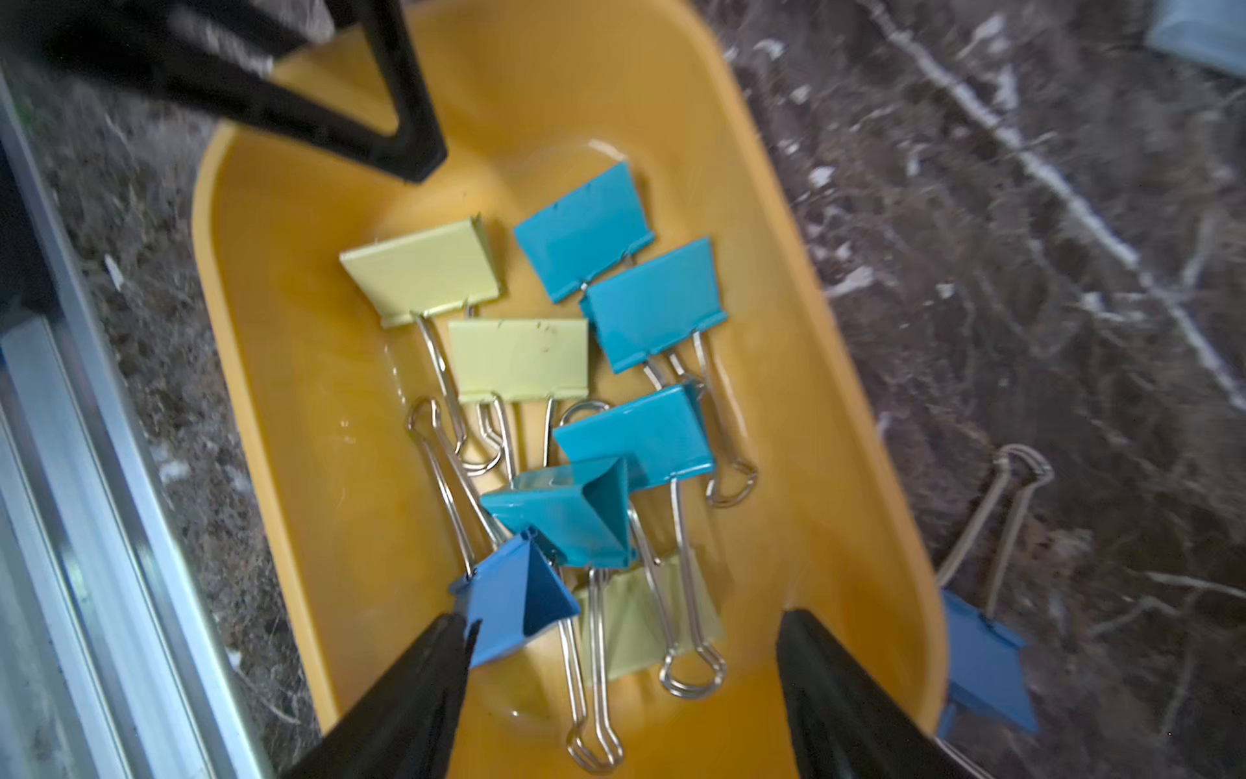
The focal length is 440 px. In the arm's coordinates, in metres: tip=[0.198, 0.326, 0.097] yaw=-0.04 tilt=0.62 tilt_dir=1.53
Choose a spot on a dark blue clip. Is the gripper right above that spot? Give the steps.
Dark blue clip: at (513, 607)
Where the gripper would land: (619, 575)
Offset right in the picture ≈ -0.035 m
Offset up in the picture ≈ -0.009 m
Picture right, in the arm's axes = (cos(yaw), sin(yaw)) = (cos(-0.04), sin(-0.04)) = (0.999, -0.040)
Picture up, in the arm's axes = (-sin(yaw), cos(yaw)) = (0.040, 0.999)
Move = offset right × picture right + offset up × picture up = -0.035 × (0.999, -0.040) + (-0.009) × (0.040, 0.999) = (-0.035, -0.008) m
Target = tip + move = (0.198, 0.326) + (-0.035, -0.008) = (0.163, 0.318) m
Length of the move = √((-0.035)² + (-0.008)²) = 0.036 m
Lined up (within 0.02 m)? 0.036 ≥ 0.02, so no
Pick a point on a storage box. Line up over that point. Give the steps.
Storage box: at (829, 417)
Where the gripper would land: (619, 575)
Offset right in the picture ≈ 0.062 m
Offset up in the picture ≈ 0.049 m
Picture right, in the arm's axes = (cos(yaw), sin(yaw)) = (cos(-0.04), sin(-0.04)) = (0.999, -0.040)
Picture up, in the arm's axes = (-sin(yaw), cos(yaw)) = (0.040, 0.999)
Move = offset right × picture right + offset up × picture up = 0.062 × (0.999, -0.040) + 0.049 × (0.040, 0.999) = (0.064, 0.046) m
Target = tip + move = (0.198, 0.326) + (0.064, 0.046) = (0.262, 0.372) m
Length of the move = √(0.064² + 0.046²) = 0.079 m
Lined up already (within 0.02 m)? 0.079 ≥ 0.02, so no
